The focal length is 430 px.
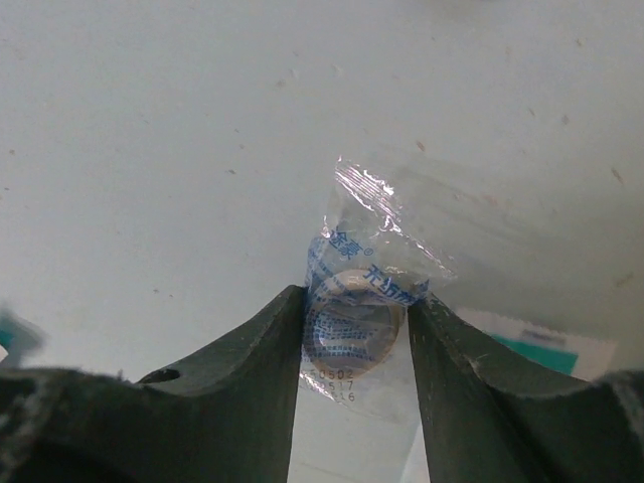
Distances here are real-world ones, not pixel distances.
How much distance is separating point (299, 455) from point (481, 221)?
0.392 ft

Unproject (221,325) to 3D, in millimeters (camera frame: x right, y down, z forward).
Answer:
(-36, 31, 161)

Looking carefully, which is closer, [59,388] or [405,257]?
[59,388]

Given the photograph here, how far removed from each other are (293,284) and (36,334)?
0.342 feet

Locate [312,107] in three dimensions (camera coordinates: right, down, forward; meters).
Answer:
(-0.003, -0.041, 0.133)

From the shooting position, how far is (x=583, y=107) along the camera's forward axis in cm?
12.4

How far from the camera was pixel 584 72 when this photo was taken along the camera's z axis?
12.1 centimetres

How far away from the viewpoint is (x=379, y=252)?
5.68 inches

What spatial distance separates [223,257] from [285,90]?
5.9cm

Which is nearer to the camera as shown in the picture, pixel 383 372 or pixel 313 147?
pixel 313 147

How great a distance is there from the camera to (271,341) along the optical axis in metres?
0.095

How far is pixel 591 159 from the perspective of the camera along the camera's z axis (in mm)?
128

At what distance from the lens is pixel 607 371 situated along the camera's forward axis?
0.150 meters

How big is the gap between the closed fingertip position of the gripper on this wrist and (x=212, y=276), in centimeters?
5.0

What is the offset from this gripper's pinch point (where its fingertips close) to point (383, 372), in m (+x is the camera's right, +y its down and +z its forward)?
(0.012, 0.032, 0.012)

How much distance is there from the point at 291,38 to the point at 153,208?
0.233 feet

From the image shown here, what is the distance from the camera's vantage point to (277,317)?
0.110 metres

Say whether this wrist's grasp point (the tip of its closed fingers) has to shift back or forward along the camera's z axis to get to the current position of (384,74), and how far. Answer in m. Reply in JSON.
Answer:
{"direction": "back", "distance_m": 0.021}

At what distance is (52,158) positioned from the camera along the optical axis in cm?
14.8

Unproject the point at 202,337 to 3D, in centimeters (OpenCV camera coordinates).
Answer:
(-4.3, 3.5, 16.3)

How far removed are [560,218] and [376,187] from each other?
0.061 m

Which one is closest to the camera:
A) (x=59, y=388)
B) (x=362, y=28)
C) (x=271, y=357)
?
(x=59, y=388)

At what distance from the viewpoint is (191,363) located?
3.30 inches

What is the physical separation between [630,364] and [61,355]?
0.214m

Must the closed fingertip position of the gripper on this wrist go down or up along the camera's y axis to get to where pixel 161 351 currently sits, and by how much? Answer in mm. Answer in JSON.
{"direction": "down", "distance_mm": 24}

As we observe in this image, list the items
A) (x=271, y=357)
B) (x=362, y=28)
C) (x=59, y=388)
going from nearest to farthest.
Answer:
(x=59, y=388) < (x=271, y=357) < (x=362, y=28)

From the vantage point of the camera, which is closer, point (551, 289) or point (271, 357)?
point (271, 357)
